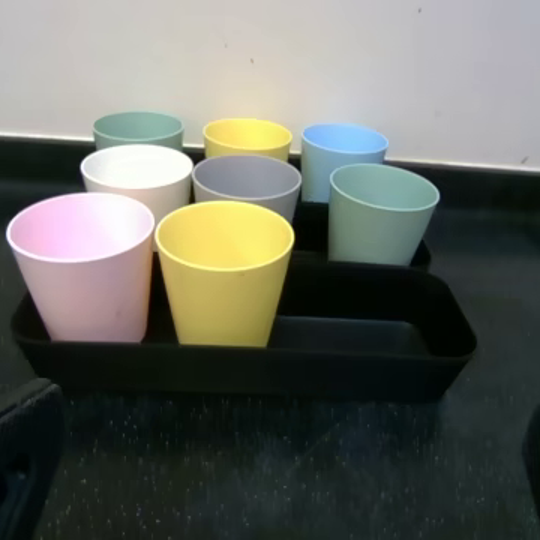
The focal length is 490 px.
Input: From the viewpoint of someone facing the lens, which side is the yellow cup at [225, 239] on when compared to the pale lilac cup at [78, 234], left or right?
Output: Left.
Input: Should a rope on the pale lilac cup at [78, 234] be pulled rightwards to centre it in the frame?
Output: Yes.
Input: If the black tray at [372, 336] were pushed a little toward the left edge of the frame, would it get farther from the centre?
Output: No.
